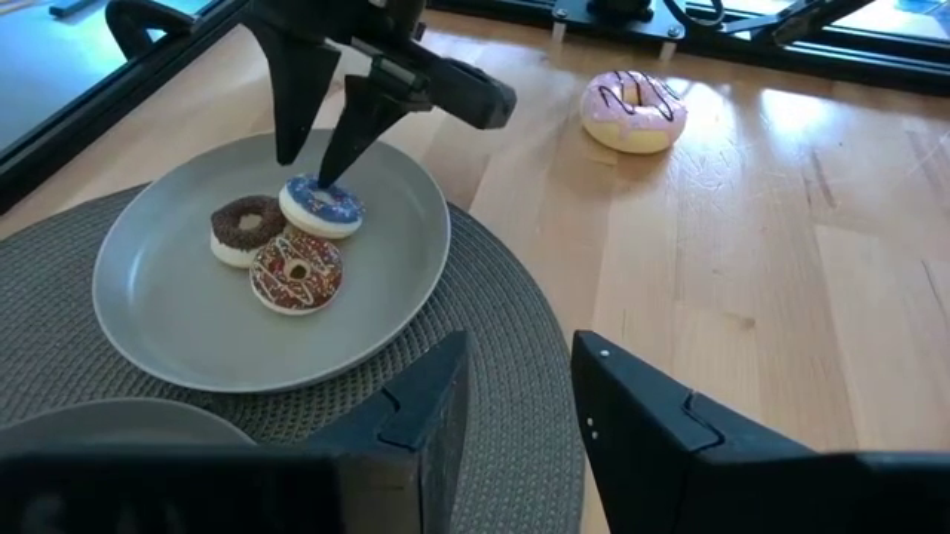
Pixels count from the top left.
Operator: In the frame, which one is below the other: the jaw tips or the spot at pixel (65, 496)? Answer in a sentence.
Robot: The spot at pixel (65, 496) appears below the jaw tips in the frame.
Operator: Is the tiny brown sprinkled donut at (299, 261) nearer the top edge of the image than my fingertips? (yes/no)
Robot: Yes.
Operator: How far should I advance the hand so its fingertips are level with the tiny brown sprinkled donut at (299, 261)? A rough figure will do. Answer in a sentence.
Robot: Ignoring sideways offset, the tiny brown sprinkled donut at (299, 261) is ahead of the fingertips along the approach axis by 15 cm.
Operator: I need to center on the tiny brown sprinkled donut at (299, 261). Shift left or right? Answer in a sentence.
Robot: Aligning the TCP with the tiny brown sprinkled donut at (299, 261) requires a shift to the left.
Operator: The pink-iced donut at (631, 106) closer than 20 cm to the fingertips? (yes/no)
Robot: no
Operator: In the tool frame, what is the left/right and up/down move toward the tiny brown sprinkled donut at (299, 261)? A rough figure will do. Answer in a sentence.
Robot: Move the gripper 11 cm to the left and 3 cm down.
